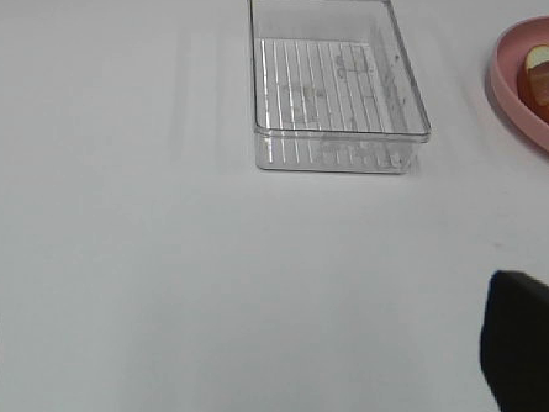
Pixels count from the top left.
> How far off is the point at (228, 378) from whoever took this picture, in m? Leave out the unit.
0.371
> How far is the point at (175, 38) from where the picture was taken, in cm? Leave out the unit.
56.8
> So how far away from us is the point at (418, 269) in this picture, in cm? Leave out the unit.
43.8
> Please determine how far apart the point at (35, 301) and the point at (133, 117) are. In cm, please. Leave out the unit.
17.8
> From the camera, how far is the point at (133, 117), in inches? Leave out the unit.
19.6
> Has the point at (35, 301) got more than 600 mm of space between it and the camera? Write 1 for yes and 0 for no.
0
